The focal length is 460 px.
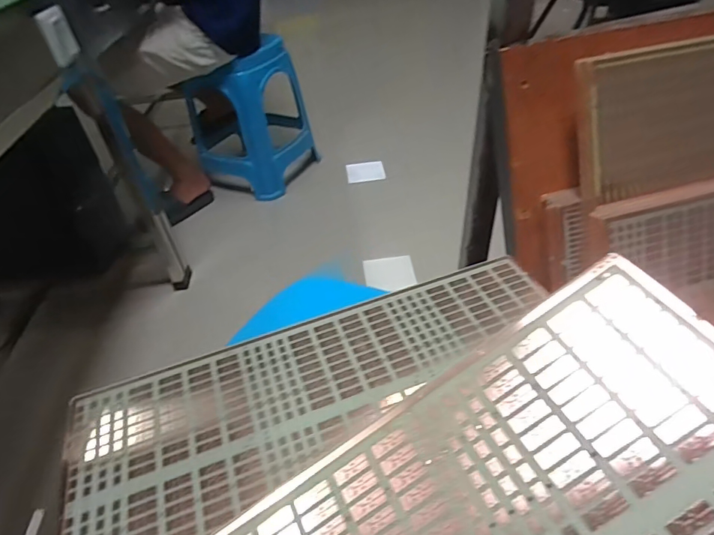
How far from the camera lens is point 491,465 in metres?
0.27

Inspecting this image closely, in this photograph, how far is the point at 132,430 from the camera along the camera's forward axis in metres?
0.45

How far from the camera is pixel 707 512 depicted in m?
0.23

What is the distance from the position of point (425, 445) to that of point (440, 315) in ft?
0.80

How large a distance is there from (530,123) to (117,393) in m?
0.58

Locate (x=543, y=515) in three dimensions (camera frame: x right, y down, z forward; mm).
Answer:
(101, 135, 250)

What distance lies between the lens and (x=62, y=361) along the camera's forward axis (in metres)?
1.02

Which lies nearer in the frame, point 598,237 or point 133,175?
point 598,237

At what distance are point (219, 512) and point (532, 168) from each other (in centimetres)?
53.3

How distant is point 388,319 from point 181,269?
89.6 cm

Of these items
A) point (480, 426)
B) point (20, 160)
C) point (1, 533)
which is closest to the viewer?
point (480, 426)

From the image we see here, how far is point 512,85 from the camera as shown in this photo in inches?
22.73

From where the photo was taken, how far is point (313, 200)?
1713 millimetres

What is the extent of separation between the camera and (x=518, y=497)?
258 mm

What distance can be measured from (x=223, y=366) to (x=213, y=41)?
1.07m

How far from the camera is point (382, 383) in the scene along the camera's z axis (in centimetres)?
46.3

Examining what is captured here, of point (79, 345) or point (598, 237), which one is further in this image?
point (79, 345)

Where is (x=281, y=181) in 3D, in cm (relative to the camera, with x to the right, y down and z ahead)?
(-25.6, -29.2, 156.9)

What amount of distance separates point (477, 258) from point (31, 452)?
0.95 meters

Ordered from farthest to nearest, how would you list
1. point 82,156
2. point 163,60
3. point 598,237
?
1. point 163,60
2. point 82,156
3. point 598,237

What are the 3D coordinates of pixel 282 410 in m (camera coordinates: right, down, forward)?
(-0.072, 0.139, 0.448)

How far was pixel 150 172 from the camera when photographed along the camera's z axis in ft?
4.68
